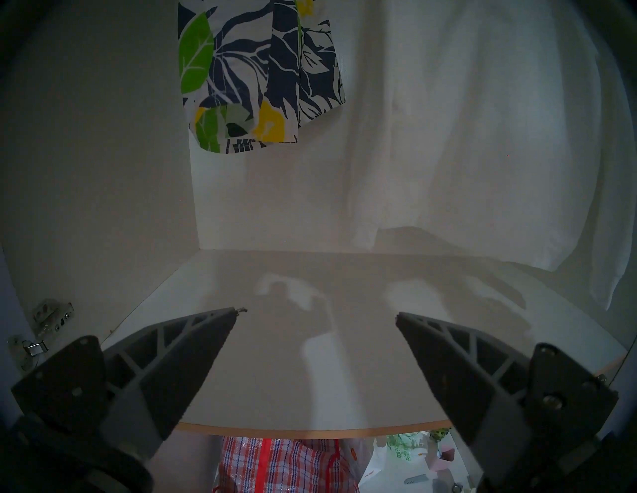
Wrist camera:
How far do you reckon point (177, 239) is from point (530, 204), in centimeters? 96.0
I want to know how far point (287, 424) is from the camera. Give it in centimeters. 24.2
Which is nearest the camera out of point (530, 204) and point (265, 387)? point (265, 387)
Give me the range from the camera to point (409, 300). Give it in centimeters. 49.1
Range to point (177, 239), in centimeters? 56.9
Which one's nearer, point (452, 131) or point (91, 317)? point (91, 317)
